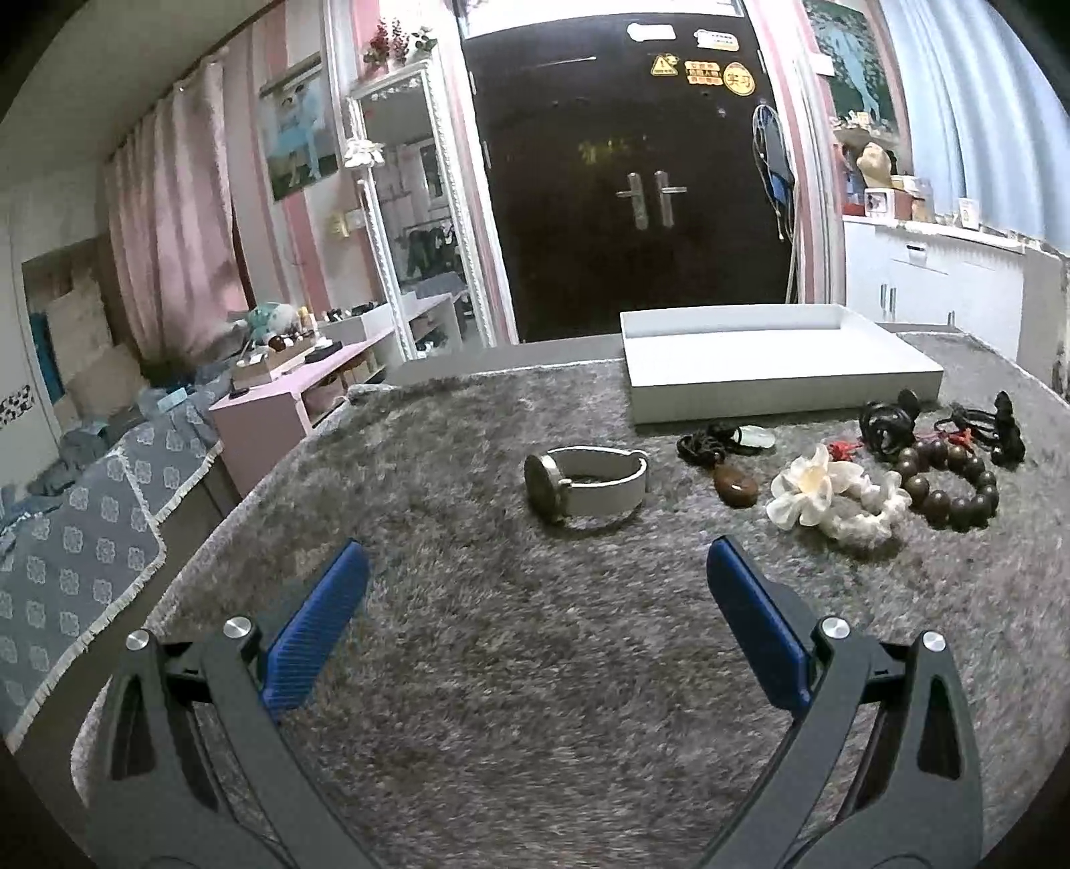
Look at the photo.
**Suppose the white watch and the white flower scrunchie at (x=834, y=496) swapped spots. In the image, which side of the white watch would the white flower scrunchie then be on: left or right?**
Left.

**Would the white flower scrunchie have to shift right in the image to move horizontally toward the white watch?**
No.

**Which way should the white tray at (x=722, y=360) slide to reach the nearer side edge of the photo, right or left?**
Right.

